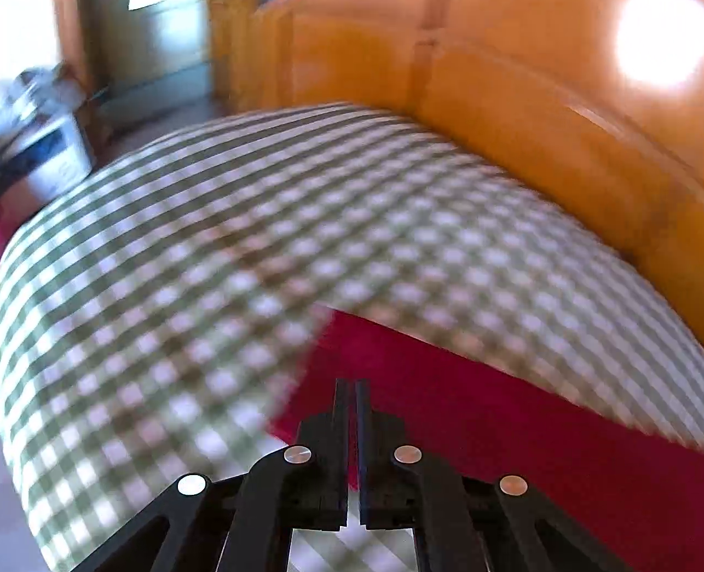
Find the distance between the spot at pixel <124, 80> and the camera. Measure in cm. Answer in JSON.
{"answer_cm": 166.9}
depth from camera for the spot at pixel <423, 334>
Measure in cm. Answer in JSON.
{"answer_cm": 23.6}
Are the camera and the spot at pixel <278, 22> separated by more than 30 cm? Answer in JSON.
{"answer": true}
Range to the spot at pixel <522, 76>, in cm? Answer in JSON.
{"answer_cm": 34.2}
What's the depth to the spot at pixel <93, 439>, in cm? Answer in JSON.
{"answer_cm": 16.1}
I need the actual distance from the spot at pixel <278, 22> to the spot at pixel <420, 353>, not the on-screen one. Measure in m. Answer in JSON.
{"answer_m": 0.810}
